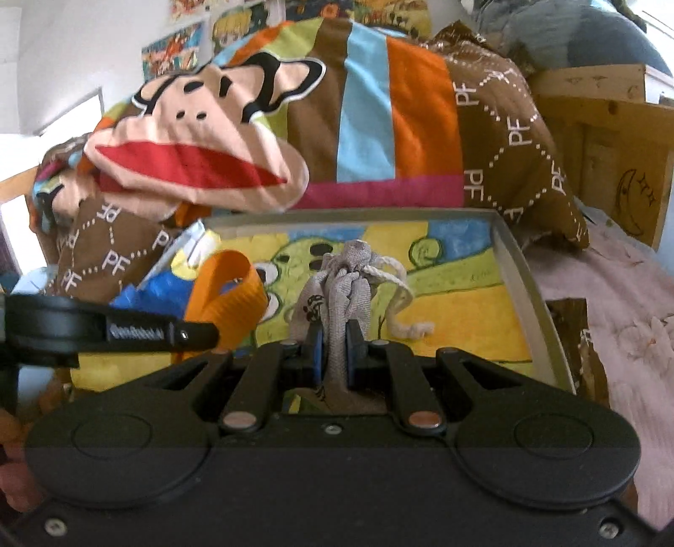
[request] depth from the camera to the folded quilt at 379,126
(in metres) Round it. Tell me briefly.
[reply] The depth is 0.29 metres.
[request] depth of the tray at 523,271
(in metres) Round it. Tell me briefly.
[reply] The depth is 0.21 metres.
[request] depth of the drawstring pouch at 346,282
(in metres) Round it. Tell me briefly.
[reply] The depth is 0.14 metres.
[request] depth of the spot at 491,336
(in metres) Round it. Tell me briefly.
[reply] The depth is 0.19 metres.
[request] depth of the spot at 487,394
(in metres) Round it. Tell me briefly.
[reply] The depth is 0.06 metres.
